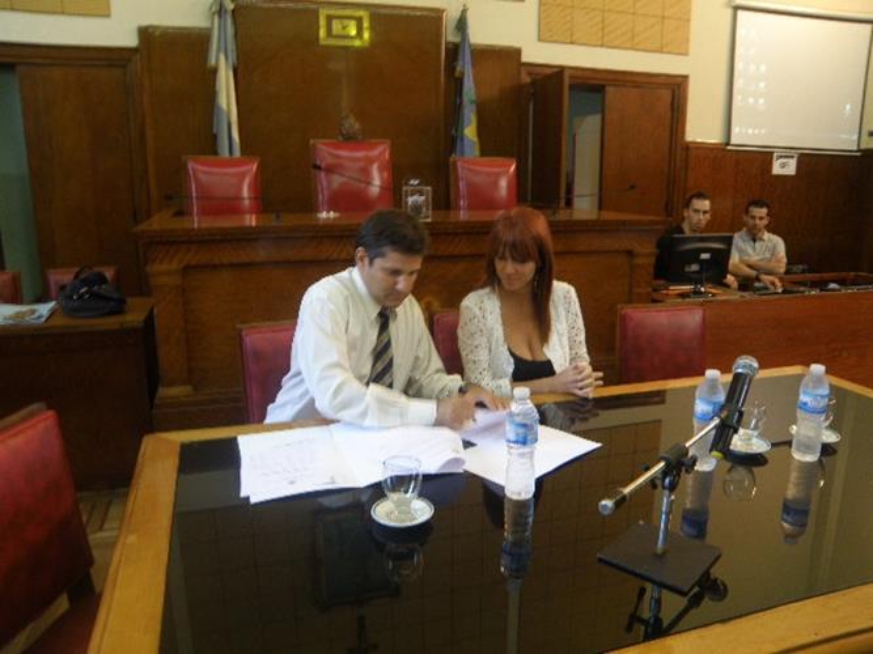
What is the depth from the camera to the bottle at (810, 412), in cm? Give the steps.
Opposite edges: (819, 364), (803, 462)
Physical span parallel to the image plane ≈ 22.2 cm
Span in pixels = √((819 - 803)² + (462 - 364)²) = 99 px
Focal length ≈ 660 px
Depth = focal length · physical span / span in pixels = 660 · 22.2 / 99 = 148.0 cm
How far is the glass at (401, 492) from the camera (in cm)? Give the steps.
Opposite edges: (404, 455), (399, 521)
Physical span parallel to the image plane ≈ 12.2 cm
Span in pixels = √((404 - 399)² + (521 - 455)²) = 66 px
Depth = focal length · physical span / span in pixels = 660 · 12.2 / 66 = 122.0 cm
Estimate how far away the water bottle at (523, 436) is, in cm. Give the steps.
Opposite edges: (523, 386), (521, 500)
Physical span parallel to the image plane ≈ 21.9 cm
Span in pixels = √((523 - 521)² + (500 - 386)²) = 114 px
Depth = focal length · physical span / span in pixels = 660 · 21.9 / 114 = 126.8 cm
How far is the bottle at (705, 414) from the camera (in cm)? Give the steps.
Opposite edges: (713, 368), (700, 471)
Physical span parallel to the image plane ≈ 22.3 cm
Span in pixels = √((713 - 700)² + (471 - 368)²) = 104 px
Depth = focal length · physical span / span in pixels = 660 · 22.3 / 104 = 141.5 cm
